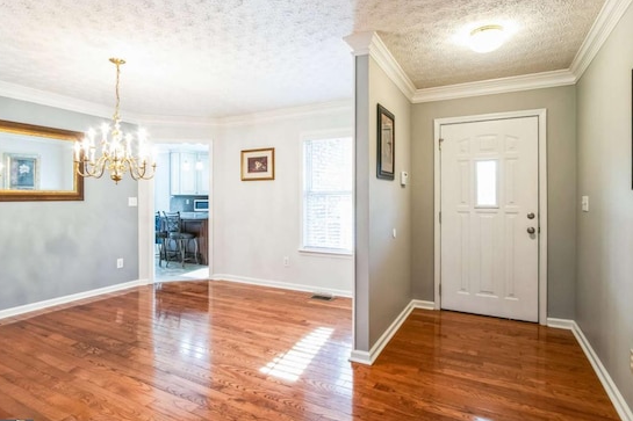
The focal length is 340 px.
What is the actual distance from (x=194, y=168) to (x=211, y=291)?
13.5ft

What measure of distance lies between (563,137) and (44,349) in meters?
4.82

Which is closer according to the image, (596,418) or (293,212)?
(596,418)

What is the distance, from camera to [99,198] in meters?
4.38

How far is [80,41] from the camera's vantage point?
8.30 feet

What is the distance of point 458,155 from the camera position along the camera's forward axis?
11.2 feet

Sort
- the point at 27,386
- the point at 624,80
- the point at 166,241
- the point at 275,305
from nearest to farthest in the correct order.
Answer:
the point at 624,80
the point at 27,386
the point at 275,305
the point at 166,241

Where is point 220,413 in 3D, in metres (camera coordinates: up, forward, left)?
(-1.15, 1.98, 0.54)

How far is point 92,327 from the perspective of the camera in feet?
10.8

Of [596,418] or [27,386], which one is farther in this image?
[27,386]

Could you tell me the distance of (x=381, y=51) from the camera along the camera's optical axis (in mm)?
2553

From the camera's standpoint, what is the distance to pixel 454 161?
3440 millimetres

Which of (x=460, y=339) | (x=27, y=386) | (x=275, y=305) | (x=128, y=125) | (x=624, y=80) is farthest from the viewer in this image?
(x=128, y=125)

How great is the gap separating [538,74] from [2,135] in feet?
17.6

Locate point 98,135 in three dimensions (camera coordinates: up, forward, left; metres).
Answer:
(0.99, 4.44, 2.82)

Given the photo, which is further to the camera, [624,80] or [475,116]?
[475,116]

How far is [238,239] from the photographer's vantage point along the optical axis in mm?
4945

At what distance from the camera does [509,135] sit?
10.5 ft

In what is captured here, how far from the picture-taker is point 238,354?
106 inches

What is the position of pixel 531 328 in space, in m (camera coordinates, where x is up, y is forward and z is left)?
(-1.09, 3.07, -2.00)

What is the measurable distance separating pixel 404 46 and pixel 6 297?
4571mm

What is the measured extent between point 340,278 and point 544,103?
9.46 feet

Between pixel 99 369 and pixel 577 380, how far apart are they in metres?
3.27
